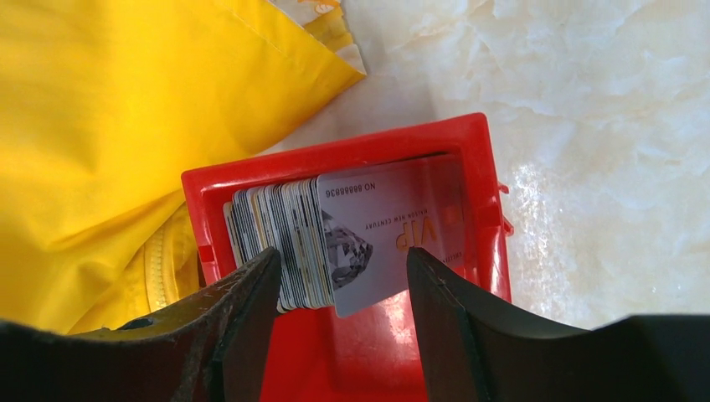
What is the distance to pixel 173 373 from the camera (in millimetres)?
58

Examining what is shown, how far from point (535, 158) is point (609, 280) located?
0.246 feet

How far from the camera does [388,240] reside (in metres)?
0.155

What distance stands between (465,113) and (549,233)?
78mm

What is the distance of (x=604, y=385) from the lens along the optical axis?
0.040 meters

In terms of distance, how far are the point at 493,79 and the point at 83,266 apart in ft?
0.753

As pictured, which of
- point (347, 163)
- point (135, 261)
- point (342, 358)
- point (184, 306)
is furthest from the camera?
point (342, 358)

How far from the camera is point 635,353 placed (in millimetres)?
36

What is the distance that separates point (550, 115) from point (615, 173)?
0.044 metres

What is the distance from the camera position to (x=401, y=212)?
159mm

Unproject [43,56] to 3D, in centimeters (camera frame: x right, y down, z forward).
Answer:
(-15.0, -7.1, 17.3)

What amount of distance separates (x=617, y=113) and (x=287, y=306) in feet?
0.596

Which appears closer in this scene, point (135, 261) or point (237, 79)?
point (237, 79)

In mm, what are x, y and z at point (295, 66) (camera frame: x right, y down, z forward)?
(-29, -65, 172)

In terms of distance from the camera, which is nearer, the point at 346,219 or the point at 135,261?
the point at 346,219

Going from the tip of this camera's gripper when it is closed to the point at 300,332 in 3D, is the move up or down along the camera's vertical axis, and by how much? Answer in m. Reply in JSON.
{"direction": "down", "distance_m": 0.055}

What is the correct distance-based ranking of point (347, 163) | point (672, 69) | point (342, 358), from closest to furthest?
point (347, 163)
point (672, 69)
point (342, 358)

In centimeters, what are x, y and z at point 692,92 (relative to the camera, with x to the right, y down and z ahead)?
(15.8, -5.2, 16.7)

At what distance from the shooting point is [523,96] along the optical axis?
0.603 ft

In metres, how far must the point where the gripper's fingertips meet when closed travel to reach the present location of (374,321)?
0.088

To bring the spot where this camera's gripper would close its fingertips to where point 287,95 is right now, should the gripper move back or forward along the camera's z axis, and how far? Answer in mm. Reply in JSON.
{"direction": "forward", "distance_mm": 28}

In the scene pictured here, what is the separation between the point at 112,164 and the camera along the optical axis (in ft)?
0.608

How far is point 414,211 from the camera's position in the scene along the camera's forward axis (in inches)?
6.43

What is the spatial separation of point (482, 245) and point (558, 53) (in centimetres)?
11.5

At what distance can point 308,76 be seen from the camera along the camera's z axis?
0.176 metres

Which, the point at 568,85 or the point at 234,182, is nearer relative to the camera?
the point at 234,182

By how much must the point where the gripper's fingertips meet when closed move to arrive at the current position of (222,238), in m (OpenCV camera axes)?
(-0.052, -0.006, 0.002)
